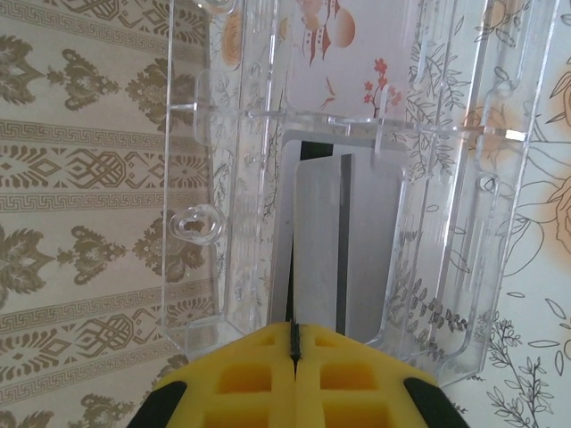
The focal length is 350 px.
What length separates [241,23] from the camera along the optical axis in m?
0.268

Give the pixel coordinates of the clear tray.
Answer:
[500, 224]

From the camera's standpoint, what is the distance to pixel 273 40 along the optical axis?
0.786 ft

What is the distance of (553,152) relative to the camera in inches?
4.90

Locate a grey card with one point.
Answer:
(317,251)

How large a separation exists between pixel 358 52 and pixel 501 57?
0.061 meters

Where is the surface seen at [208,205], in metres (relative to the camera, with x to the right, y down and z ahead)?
(-0.082, -0.009, 0.355)

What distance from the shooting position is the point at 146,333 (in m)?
0.317

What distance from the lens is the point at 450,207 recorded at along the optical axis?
0.154 meters

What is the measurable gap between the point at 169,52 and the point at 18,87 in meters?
0.126

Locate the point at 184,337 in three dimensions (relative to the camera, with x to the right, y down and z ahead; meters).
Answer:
(-0.102, 0.121, 0.340)

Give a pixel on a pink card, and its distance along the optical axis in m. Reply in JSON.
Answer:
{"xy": [343, 67], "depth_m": 0.120}

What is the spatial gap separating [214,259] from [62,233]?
0.403 ft

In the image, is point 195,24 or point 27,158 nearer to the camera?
point 27,158

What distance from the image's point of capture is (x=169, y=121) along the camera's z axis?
0.328 m

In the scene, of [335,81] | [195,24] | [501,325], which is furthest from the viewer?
[195,24]

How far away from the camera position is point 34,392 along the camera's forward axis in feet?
0.865

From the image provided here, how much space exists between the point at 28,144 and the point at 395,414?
0.305 m

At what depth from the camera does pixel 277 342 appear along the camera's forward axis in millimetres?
80

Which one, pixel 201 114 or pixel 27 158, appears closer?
pixel 27 158
